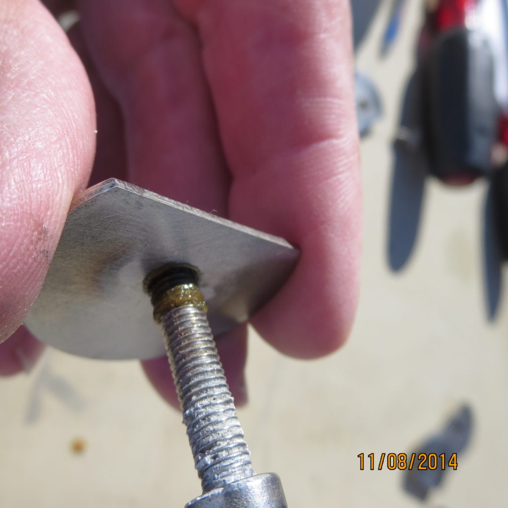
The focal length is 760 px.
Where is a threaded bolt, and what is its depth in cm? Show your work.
Pixel: (199, 378)
Edge pixels: (166, 266), (227, 483)
Size in the image = √((227 - 166)² + (483 - 266)²) = 225 px
True size ≈ 3.1 cm
Depth = focal length × true size / size in the image = 760 × 3.1 / 225 = 10.5 cm
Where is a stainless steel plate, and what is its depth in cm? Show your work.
Pixel: (125, 258)
Edge pixels: (42, 290), (297, 250)
Size in the image = √((297 - 42)² + (290 - 250)²) = 258 px
True size ≈ 3.7 cm
Depth = focal length × true size / size in the image = 760 × 3.7 / 258 = 10.9 cm
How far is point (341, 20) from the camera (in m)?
0.138
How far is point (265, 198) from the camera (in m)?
0.134
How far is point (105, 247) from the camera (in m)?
0.101
